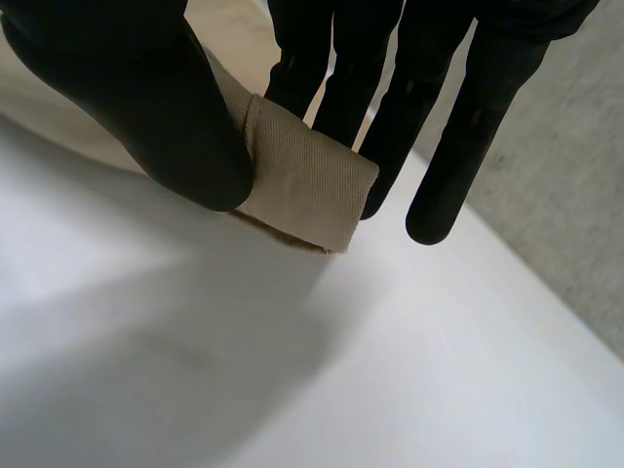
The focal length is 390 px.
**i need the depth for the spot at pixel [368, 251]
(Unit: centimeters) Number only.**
32.9

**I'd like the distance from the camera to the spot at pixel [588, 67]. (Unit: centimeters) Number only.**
43.6

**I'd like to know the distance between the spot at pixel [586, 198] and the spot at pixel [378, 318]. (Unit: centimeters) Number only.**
36.1

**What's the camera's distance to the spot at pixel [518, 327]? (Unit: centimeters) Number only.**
39.4

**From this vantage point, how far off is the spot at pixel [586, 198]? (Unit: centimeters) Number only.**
47.1

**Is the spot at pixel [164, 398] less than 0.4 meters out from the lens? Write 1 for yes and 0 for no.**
1

